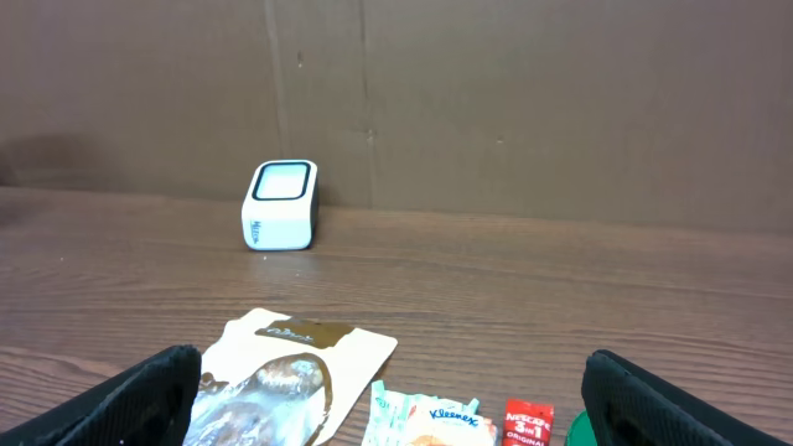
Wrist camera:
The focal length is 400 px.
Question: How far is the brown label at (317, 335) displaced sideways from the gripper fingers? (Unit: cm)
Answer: Estimate: 7.2 cm to the left.

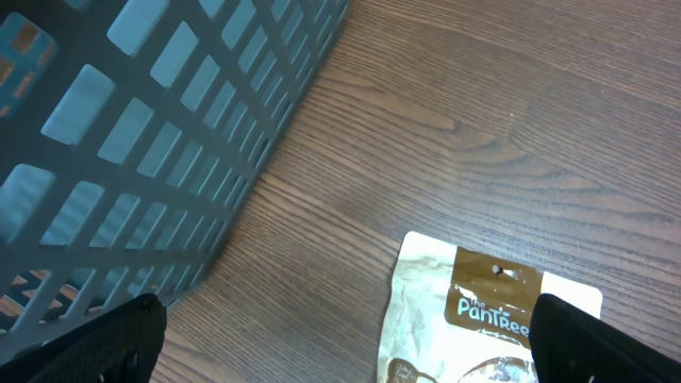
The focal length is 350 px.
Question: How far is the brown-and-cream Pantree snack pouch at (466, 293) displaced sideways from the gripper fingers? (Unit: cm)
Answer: Estimate: 9.6 cm to the right.

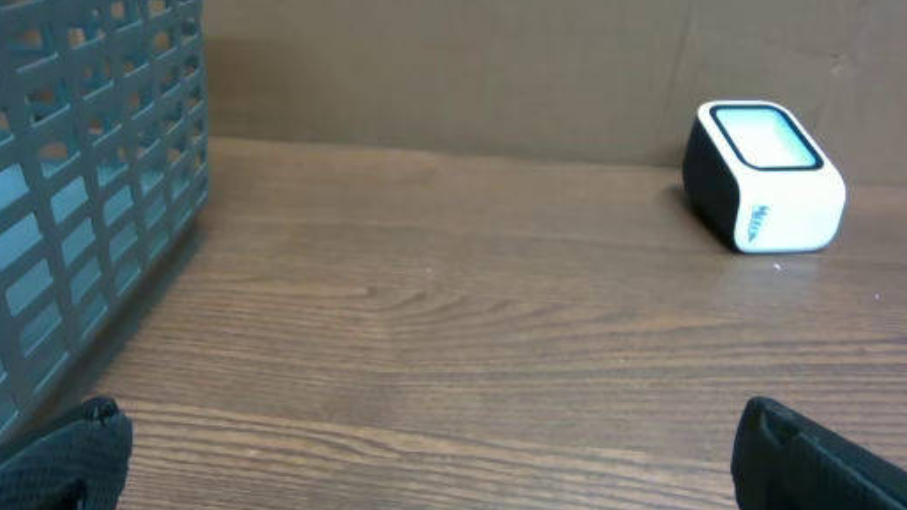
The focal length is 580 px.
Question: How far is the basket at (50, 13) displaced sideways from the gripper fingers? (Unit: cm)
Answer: Estimate: 15.0 cm to the left.

